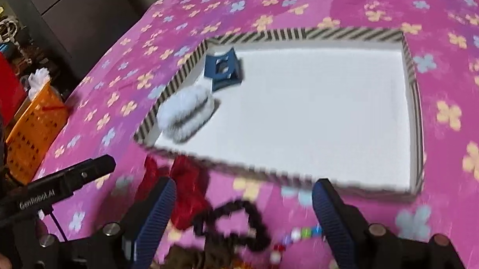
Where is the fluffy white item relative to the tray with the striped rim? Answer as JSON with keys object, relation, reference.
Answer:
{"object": "fluffy white item", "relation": "in", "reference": "striped-rim tray"}
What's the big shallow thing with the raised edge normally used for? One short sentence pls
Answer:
It's a tray, normally used for holding or carrying small items.
Distance, the fluffy white hair clip seen at x=187, y=112 to the striped-rim tray seen at x=414, y=101? (Unit: millimetres) Roughly is fine.
Answer:
268
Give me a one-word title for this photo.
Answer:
Sorting
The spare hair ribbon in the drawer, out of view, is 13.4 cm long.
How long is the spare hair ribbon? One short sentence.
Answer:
The spare hair ribbon is 13.4 cm long.
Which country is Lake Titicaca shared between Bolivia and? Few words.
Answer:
Peru
longest dimension the fluffy white hair clip seen at x=187, y=112
(Unit: millimetres) Roughly is fine.
Answer:
89
